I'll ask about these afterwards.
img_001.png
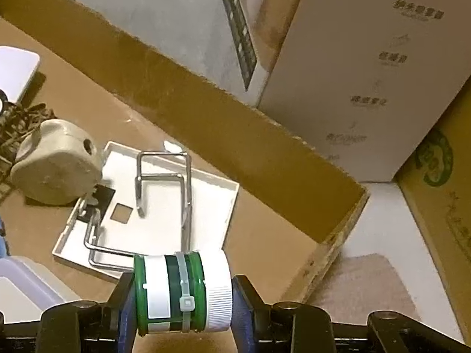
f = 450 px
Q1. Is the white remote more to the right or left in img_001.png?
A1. Left

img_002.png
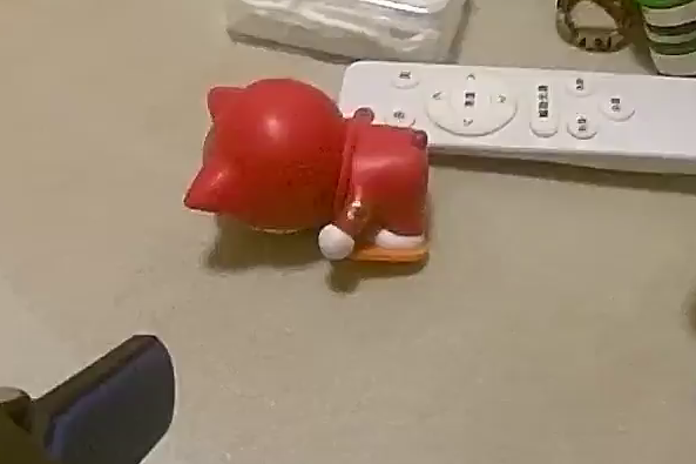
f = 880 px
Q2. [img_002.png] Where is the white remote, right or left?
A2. Right

